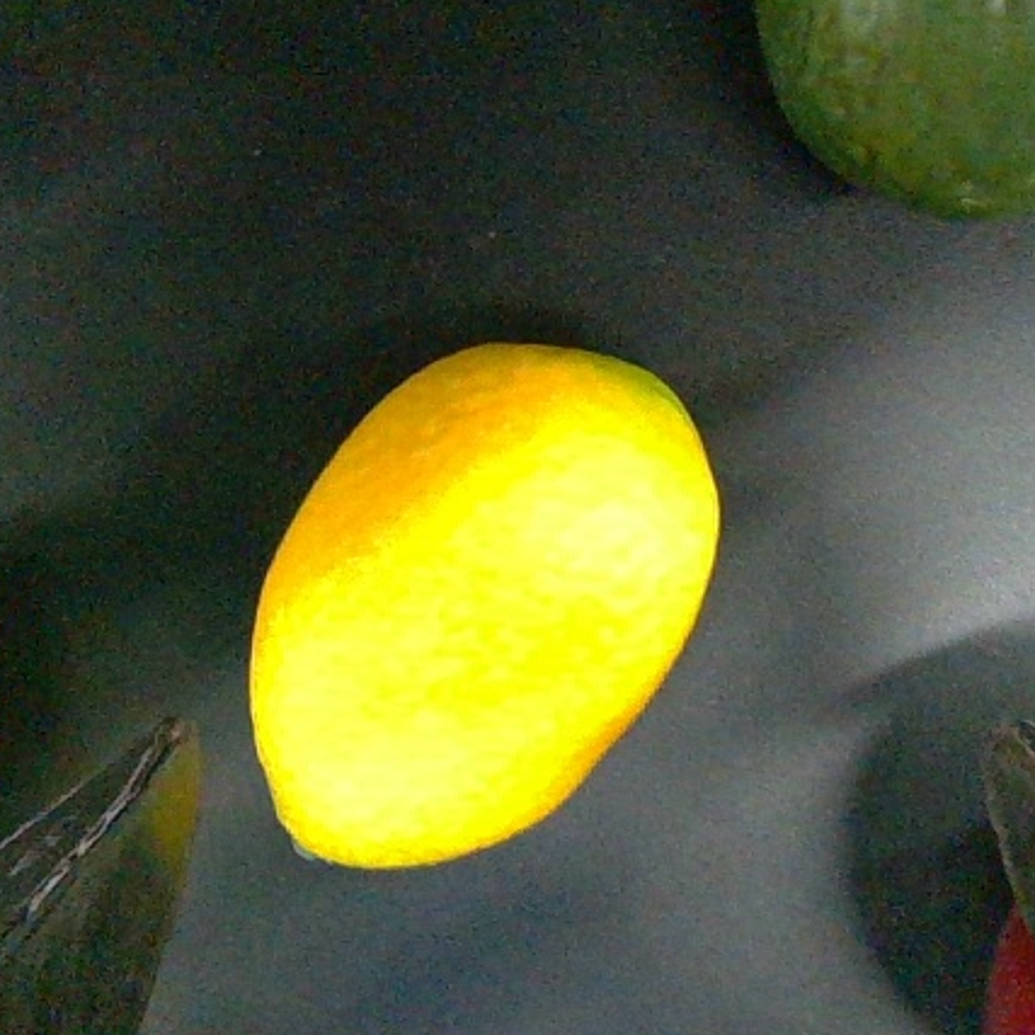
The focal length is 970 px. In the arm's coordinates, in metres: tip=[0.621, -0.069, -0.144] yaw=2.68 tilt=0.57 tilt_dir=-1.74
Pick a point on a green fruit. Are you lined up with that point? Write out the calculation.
Green fruit: pixel (995, 56)
Where the gripper would land: (601, 720)
Offset right in the picture ≈ 0.042 m
Offset up in the picture ≈ 0.077 m
Picture right, in the arm's axes = (cos(yaw), sin(yaw)) = (cos(2.68), sin(2.68)) = (-0.895, 0.445)
Picture up, in the arm's axes = (-sin(yaw), cos(yaw)) = (-0.445, -0.895)
Move = offset right * picture right + offset up * picture up = 0.042 * (-0.895, 0.445) + 0.077 * (-0.445, -0.895) = (-0.072, -0.050) m
Goal = tip + move = (0.621, -0.069) + (-0.072, -0.050) = (0.549, -0.119) m
Length of the move = sqrt((-0.072)^2 + (-0.050)^2) = 0.088 m
Lined up (within 0.02 m)? 0.088 >= 0.02, so no
